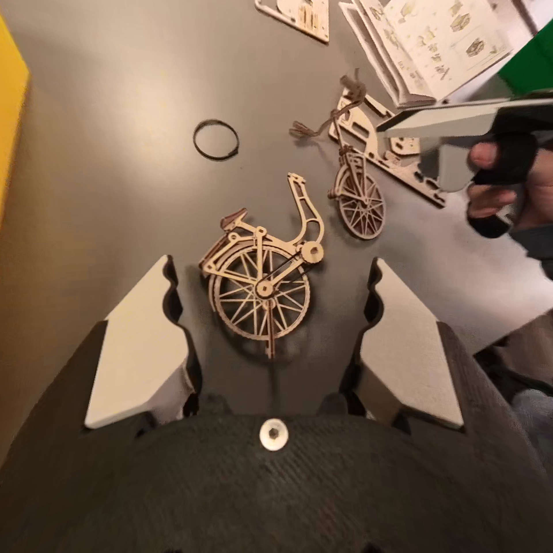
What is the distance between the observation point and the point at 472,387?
6.4cm

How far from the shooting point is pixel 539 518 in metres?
0.043

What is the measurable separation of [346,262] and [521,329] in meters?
1.752

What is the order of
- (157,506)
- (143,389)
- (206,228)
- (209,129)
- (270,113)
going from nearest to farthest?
(157,506) → (143,389) → (206,228) → (209,129) → (270,113)

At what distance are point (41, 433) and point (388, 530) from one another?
0.075 m

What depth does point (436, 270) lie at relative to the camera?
9.75 inches

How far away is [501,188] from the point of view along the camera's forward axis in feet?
0.652

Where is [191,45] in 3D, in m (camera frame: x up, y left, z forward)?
(0.211, 0.077, 0.212)

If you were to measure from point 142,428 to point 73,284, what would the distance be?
12.9 centimetres

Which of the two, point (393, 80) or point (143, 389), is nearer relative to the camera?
point (143, 389)

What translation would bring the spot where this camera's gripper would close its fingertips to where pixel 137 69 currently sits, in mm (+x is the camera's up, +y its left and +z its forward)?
(152, 113, 35)

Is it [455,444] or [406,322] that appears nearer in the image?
[455,444]

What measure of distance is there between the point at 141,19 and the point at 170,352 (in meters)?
0.289

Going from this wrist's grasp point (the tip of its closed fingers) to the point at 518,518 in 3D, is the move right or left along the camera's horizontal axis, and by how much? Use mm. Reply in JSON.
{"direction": "right", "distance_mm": 44}

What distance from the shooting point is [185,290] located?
0.160m

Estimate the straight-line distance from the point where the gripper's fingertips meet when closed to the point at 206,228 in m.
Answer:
0.062

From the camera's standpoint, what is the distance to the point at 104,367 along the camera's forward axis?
6.8 centimetres

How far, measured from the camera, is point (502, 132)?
0.158 meters

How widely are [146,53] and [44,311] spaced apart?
217mm

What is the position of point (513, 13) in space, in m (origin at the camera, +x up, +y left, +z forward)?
(0.612, -0.551, 0.540)

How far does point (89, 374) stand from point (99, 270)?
10.5cm

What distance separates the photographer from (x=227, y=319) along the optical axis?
15.4cm

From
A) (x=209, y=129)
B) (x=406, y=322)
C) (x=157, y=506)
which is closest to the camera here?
(x=157, y=506)

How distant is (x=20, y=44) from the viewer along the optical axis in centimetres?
16.2

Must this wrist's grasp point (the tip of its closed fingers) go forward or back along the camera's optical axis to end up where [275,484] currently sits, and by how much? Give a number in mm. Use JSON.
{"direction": "back", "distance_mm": 109}

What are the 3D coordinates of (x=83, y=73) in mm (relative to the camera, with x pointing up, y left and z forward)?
(150, 143, 172)

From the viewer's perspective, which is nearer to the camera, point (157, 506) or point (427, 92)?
point (157, 506)
